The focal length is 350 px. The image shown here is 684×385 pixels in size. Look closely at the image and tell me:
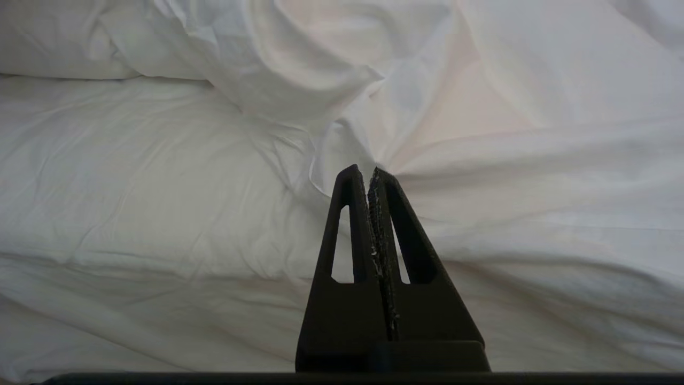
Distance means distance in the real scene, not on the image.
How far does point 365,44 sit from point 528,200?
149mm

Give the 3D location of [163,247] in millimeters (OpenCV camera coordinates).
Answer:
(-149, 43, 285)

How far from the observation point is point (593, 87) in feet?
0.809

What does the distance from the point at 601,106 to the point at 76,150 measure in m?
0.450

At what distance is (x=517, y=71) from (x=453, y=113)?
0.229ft

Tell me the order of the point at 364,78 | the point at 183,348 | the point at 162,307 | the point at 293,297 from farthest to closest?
the point at 183,348 → the point at 162,307 → the point at 293,297 → the point at 364,78

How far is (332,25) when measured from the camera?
24.2 centimetres

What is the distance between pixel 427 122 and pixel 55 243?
32.6 centimetres

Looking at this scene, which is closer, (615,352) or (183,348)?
(615,352)

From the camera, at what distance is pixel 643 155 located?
0.195 metres

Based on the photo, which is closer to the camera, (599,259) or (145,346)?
(599,259)

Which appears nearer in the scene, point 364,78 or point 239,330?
point 364,78

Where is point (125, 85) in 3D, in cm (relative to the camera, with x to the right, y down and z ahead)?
(-26.1, -13.1, 41.2)

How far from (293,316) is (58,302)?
0.253 m

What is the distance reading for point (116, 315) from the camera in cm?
34.8

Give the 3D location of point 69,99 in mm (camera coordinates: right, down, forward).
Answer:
(-304, -106, 381)

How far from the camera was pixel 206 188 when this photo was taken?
0.299m

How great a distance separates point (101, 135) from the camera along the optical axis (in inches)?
13.51

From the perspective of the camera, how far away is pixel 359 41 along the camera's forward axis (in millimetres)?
241

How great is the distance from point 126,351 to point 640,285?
0.490m

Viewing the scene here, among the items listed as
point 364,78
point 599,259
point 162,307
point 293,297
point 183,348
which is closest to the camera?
point 599,259

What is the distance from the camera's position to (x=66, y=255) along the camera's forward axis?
0.981 ft

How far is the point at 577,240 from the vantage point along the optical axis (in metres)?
0.173
